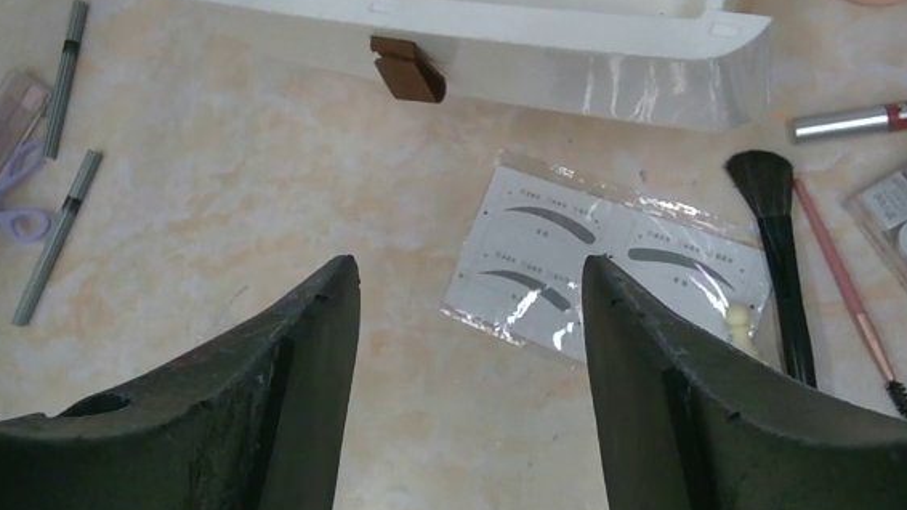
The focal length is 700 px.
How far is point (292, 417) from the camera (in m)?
0.09
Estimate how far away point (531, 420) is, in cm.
34.2
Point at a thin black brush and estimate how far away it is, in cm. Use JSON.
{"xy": [760, 169], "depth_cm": 32.5}
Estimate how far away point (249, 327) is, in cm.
9.9
